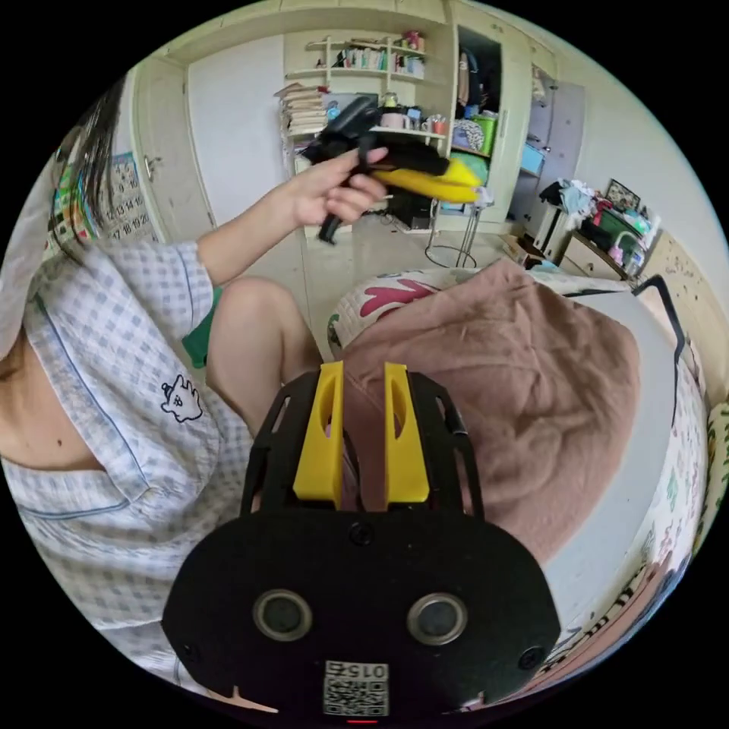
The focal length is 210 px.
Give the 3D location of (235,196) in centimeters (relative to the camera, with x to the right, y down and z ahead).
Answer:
(-133.2, -176.2, 152.1)

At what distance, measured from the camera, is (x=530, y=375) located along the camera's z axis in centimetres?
17.2

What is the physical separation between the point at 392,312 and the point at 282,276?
53.65 inches

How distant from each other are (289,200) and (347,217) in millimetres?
74

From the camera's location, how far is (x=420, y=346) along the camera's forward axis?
0.210 m

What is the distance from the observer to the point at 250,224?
0.203m

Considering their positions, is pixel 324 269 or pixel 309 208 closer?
pixel 309 208

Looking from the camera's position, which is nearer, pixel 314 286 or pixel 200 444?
pixel 200 444

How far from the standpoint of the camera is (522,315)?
0.224 metres

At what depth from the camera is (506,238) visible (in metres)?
1.520

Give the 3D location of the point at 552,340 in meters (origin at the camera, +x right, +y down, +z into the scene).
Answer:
(0.230, -0.033, 0.199)

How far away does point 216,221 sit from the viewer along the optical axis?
1658mm

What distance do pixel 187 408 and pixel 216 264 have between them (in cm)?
18.5

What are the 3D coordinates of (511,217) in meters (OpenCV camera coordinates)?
(1.792, -1.832, 1.844)

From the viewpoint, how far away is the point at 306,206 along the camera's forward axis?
0.202 meters

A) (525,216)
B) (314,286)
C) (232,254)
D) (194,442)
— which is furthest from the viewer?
(525,216)

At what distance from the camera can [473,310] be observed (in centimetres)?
24.1

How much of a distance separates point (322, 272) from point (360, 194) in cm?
124.6

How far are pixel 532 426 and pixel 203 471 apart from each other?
304 mm

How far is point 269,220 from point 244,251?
0.052 meters

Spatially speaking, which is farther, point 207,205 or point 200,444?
point 207,205

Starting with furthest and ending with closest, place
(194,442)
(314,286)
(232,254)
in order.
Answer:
(314,286) > (232,254) > (194,442)

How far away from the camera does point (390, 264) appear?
1.333 meters
